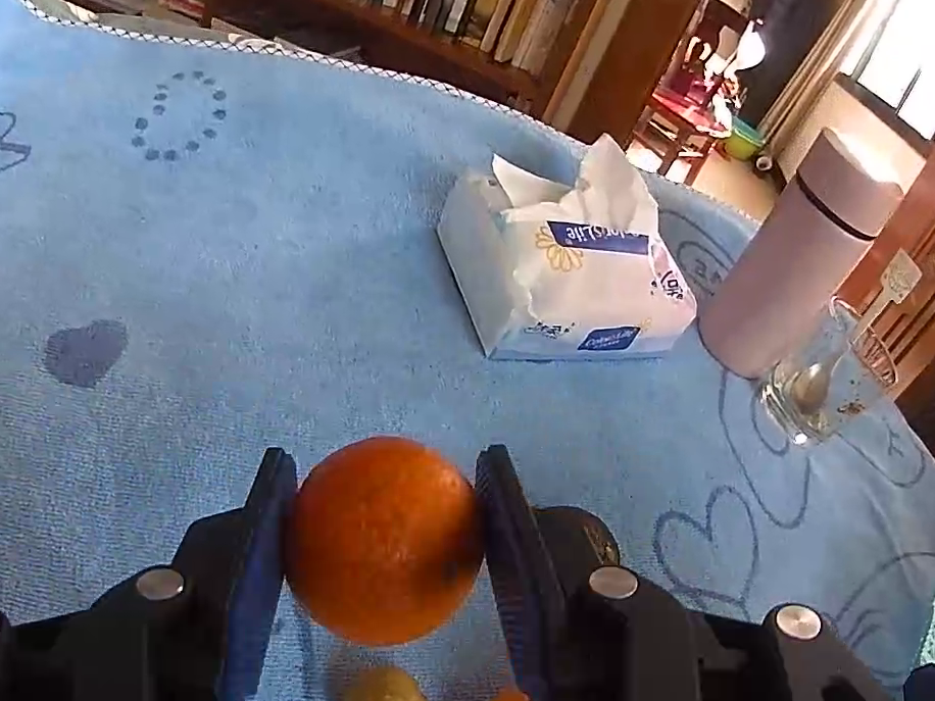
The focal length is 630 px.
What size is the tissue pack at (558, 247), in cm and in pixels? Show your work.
Actual size ≈ 10.2 cm
Edge pixels: (530, 175), (602, 358)
Size in the image = √((602 − 530)² + (358 − 175)²) = 197 px
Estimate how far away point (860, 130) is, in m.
2.89
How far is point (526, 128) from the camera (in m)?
0.42
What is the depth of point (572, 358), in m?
0.31
